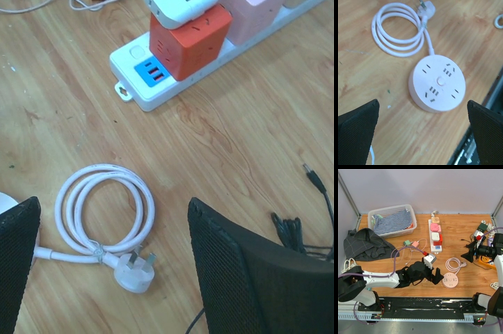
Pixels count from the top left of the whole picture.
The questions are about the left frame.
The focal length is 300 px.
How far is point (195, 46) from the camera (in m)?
0.286
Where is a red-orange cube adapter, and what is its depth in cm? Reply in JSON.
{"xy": [189, 34], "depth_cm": 28.2}
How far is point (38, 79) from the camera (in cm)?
37.7
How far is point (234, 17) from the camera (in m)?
0.316
